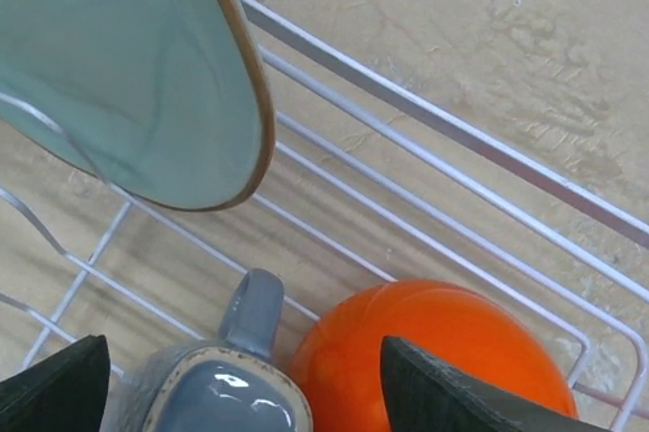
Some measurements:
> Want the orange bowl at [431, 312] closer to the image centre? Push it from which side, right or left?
right
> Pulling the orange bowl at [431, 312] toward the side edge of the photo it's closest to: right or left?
right
